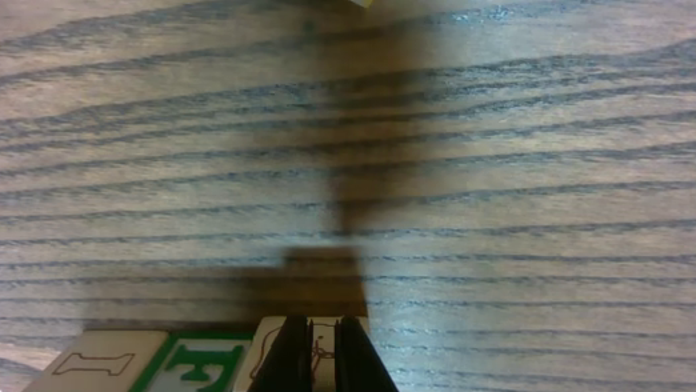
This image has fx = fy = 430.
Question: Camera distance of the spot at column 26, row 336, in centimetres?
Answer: Depth: 13.7 cm.

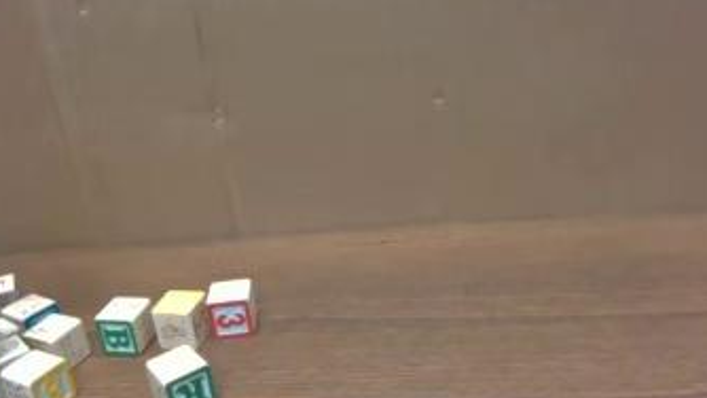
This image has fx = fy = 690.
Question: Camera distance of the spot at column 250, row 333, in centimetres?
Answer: Depth: 48.3 cm.

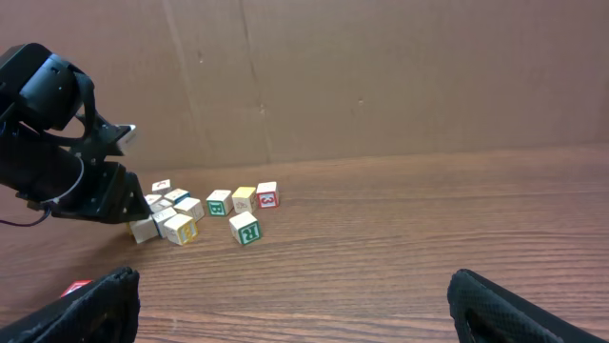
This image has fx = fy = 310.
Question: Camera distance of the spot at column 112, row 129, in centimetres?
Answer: Depth: 38.0 cm.

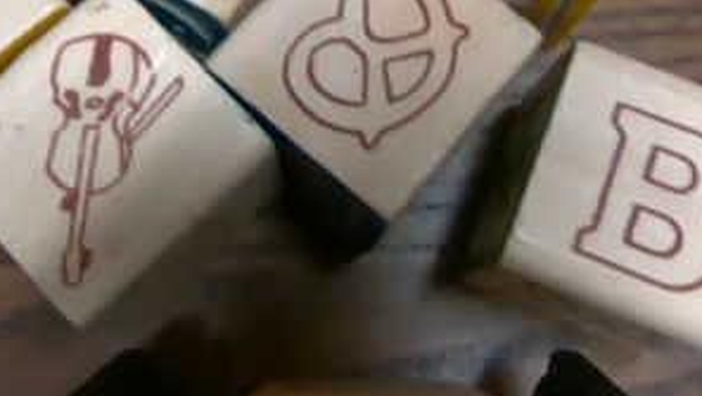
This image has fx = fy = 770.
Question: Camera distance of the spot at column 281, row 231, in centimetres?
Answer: Depth: 11.8 cm.

